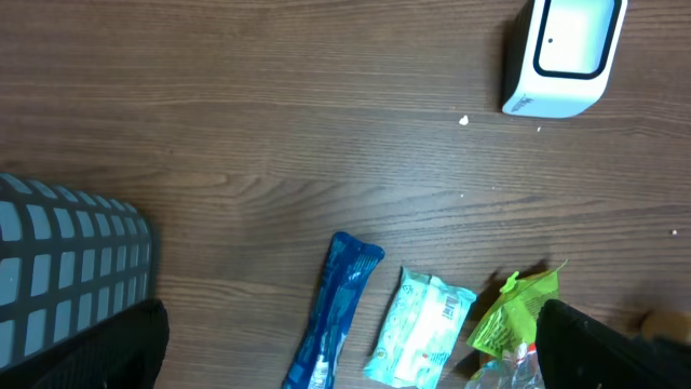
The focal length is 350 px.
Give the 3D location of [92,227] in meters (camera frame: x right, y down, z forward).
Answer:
(-0.200, 0.025, 0.272)

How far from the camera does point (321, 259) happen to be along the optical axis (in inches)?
16.12

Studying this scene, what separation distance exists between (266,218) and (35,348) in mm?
230

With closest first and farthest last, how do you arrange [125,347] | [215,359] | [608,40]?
[125,347] < [608,40] < [215,359]

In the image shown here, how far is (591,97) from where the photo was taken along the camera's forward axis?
35.5cm

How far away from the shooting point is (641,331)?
397 mm

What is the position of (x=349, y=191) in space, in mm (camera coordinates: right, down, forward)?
(2, -4, 414)

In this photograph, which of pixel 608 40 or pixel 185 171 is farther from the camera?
pixel 185 171

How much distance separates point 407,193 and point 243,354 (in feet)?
0.876

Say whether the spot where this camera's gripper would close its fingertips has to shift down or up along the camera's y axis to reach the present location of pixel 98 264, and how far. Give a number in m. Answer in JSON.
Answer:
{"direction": "down", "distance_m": 0.021}

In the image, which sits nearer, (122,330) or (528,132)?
(122,330)

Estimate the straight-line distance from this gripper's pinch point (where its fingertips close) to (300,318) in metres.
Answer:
0.333

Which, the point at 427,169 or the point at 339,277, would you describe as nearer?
the point at 339,277

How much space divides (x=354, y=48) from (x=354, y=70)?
0.093 ft

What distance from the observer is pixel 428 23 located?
425mm

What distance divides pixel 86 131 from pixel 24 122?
0.079 meters

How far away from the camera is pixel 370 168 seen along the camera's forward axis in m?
0.415

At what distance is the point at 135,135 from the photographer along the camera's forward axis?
1.388 feet

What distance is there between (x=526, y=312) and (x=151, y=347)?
3.59 inches

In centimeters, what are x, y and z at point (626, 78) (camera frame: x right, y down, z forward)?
(33.5, -14.1, 41.6)

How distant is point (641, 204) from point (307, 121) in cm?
40.6

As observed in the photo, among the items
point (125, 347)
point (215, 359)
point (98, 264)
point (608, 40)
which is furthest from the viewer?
point (215, 359)

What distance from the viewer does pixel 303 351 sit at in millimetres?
380

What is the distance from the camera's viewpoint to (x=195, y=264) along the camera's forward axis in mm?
412

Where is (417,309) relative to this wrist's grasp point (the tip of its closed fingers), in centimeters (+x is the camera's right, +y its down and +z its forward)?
(7.6, 8.8, 28.0)

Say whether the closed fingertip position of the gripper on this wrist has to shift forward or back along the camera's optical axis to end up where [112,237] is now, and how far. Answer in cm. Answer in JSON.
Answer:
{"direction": "forward", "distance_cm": 20.2}

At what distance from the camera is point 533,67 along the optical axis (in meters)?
0.352
